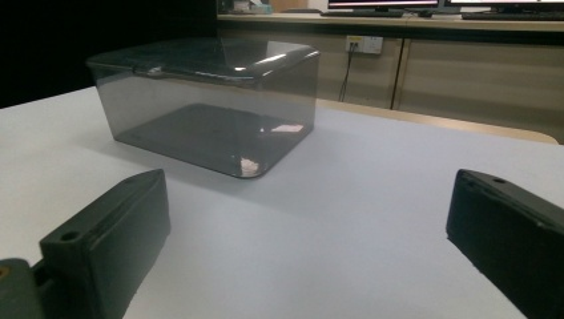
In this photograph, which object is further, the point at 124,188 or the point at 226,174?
the point at 226,174

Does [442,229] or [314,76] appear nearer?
[442,229]

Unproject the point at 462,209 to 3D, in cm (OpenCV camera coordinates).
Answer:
(5.0, 1.4, 8.0)

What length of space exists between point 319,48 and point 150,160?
1.36 metres

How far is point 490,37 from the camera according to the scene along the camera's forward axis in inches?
36.43

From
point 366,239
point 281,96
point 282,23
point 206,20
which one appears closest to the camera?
point 366,239

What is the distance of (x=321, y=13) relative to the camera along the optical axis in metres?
1.65

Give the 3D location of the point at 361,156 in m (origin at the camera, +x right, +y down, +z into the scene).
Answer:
(0.089, -0.003, 0.323)

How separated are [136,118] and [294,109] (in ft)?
0.58

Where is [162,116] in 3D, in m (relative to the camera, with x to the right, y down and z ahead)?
(-0.123, -0.044, 0.298)

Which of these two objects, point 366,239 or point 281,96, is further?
point 281,96

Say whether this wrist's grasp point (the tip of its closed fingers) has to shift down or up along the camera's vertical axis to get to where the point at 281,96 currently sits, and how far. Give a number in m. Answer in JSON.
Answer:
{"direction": "up", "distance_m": 0.067}

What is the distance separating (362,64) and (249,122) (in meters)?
1.34

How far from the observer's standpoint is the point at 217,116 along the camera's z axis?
0.26 metres

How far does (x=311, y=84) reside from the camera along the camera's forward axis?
0.34m

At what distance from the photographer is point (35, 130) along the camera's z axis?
1.302 feet

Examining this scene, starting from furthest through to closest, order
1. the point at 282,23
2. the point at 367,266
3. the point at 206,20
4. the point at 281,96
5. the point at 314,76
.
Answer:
1. the point at 282,23
2. the point at 206,20
3. the point at 314,76
4. the point at 281,96
5. the point at 367,266

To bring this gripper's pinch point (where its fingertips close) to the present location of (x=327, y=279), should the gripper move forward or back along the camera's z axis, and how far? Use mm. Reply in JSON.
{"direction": "forward", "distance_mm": 73}

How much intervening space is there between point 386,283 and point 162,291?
0.458 feet

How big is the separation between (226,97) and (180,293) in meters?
0.15

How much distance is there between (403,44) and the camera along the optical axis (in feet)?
4.40

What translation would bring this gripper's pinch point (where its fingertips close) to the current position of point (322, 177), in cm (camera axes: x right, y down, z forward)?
(3.2, 1.2, 17.4)

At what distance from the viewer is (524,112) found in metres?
1.25

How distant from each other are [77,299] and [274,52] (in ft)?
0.96

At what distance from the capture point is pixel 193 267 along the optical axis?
19.4cm

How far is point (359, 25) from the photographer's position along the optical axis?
4.331 ft

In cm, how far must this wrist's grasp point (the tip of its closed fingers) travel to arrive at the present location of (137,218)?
6.1
